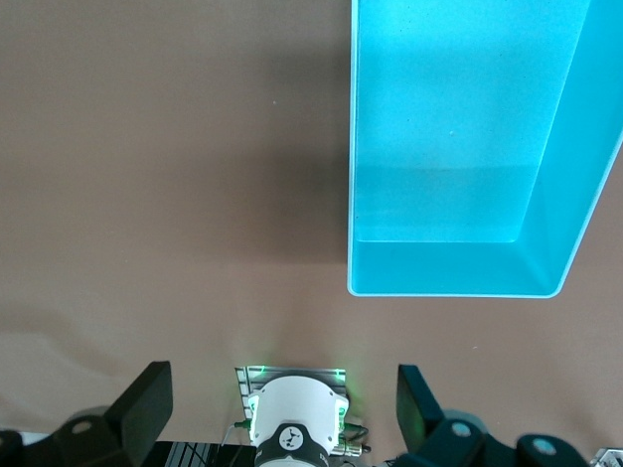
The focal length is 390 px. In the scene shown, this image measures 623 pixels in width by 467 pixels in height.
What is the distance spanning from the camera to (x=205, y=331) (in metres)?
0.64

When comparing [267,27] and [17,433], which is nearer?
[17,433]

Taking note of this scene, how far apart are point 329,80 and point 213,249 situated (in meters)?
0.28

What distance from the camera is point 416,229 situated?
511 millimetres

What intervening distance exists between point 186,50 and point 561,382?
77.3cm

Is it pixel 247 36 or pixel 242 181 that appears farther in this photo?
pixel 242 181

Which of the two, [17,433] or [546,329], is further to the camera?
[546,329]

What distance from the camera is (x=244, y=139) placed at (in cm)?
45.9

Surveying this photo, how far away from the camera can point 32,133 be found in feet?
1.54

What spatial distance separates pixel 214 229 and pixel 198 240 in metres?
0.03

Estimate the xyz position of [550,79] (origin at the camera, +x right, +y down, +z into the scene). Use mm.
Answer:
(254, -163, 402)

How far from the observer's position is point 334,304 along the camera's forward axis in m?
0.59

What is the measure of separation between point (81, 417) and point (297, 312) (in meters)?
0.50

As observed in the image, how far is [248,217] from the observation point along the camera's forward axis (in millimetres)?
517

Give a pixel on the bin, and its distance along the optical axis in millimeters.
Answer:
(450, 268), 473 millimeters

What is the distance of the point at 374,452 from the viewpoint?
2.687ft

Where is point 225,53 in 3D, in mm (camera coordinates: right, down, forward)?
(-92, -192, 408)

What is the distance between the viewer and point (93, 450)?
9.8cm
